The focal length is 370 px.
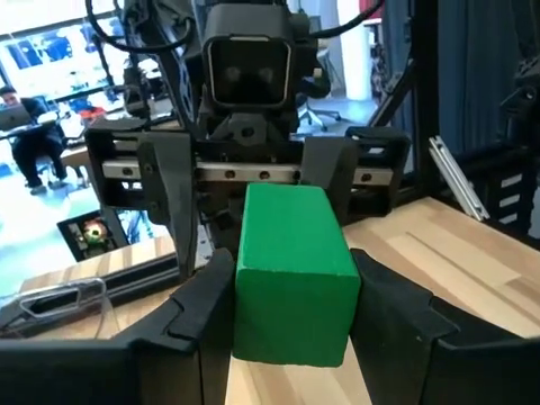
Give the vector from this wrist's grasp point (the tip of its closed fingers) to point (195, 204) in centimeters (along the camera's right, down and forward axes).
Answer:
(-4.1, -1.9, 6.3)

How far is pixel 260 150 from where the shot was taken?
21.5 centimetres

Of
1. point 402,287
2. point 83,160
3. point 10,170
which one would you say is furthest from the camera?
point 10,170

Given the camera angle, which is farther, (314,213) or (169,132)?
(169,132)

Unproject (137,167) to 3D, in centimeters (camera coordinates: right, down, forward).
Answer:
(-7.8, -2.1, 21.1)

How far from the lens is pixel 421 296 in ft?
0.248

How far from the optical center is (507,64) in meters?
2.115

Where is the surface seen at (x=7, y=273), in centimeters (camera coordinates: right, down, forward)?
(-184.1, 50.0, 244.0)

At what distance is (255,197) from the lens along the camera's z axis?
0.401 feet

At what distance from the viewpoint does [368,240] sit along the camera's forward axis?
57.7 centimetres

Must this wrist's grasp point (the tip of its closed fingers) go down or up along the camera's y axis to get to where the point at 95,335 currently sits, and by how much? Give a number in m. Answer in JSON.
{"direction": "down", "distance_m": 0.165}

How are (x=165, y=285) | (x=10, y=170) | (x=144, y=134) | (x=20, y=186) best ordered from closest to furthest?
1. (x=144, y=134)
2. (x=165, y=285)
3. (x=10, y=170)
4. (x=20, y=186)

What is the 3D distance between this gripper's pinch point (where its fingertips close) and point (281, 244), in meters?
0.017

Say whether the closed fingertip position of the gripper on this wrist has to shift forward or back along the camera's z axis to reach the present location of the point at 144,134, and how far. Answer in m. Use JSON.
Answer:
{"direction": "forward", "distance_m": 0.081}

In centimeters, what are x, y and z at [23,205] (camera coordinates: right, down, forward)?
(-252.6, 2.8, 358.2)

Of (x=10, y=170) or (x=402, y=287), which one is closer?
(x=402, y=287)

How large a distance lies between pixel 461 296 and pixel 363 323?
0.414 m

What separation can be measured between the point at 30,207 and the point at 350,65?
3.676m

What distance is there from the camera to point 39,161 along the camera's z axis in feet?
11.375

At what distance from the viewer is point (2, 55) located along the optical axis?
3.375 meters

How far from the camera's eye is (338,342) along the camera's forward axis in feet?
0.301

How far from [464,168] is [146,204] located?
2.049 ft

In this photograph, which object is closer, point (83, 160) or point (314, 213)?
point (314, 213)

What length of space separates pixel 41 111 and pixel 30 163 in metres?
0.511

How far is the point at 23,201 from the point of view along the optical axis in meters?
3.639

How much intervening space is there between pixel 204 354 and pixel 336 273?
3.7cm

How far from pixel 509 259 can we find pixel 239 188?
421 millimetres
